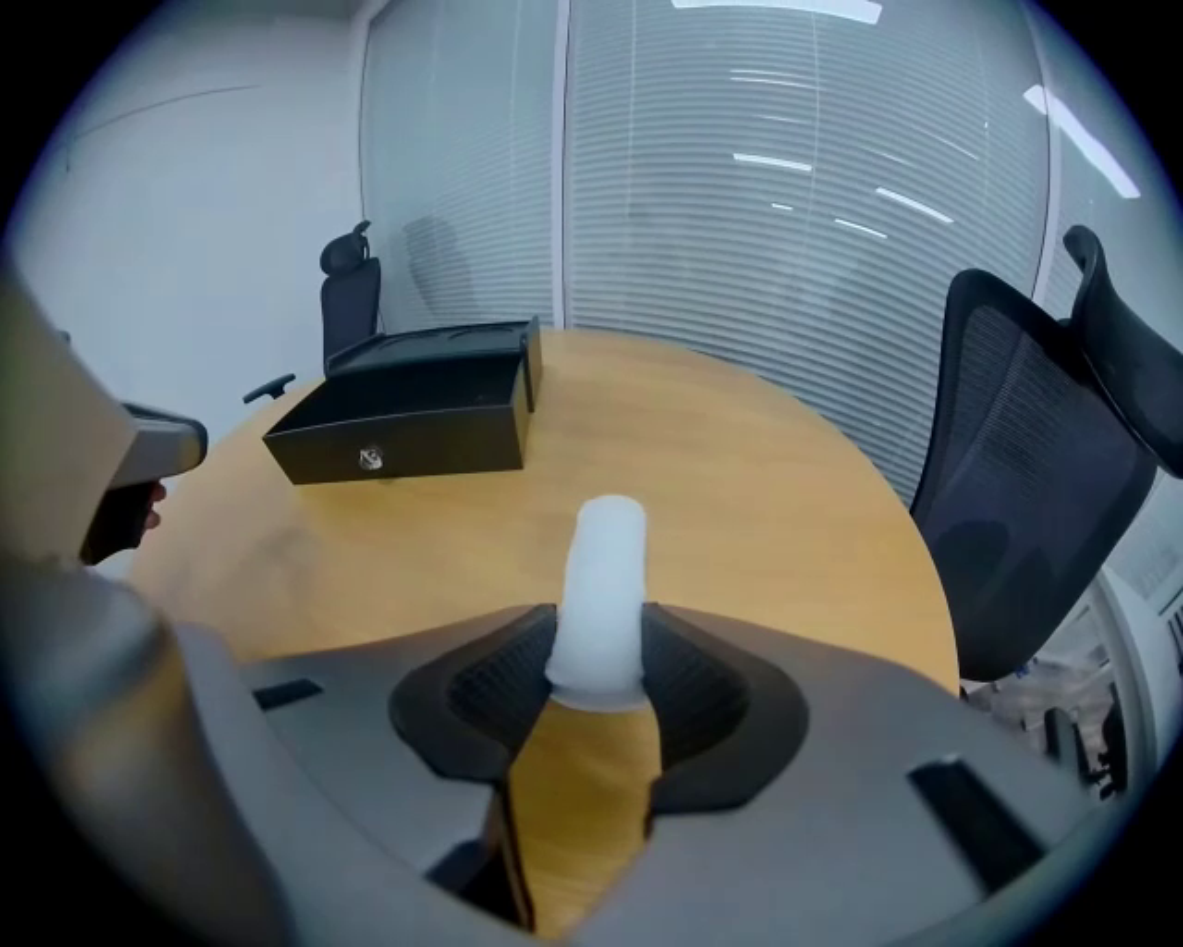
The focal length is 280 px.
Prompt: Is the white cylinder small enough across to fit a 6.9 cm opening? Return a boolean.
Response: true

